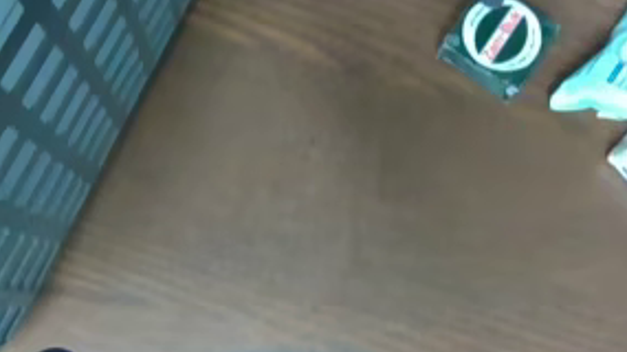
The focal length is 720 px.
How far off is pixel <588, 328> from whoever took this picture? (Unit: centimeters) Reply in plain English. In this image, the depth of pixel <588, 328> is roughly 46.0 centimeters.
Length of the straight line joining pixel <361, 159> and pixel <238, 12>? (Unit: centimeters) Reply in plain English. Pixel <238, 12> lies at a distance from pixel <361, 159> of about 13.5 centimeters.
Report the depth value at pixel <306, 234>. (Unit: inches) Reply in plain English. Measured from the camera, pixel <306, 234> is 18.7 inches away.
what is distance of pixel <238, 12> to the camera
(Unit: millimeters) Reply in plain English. Looking through the camera, pixel <238, 12> is about 506 millimeters away.
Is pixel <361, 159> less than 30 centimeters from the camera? no
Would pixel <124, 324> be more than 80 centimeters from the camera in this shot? no
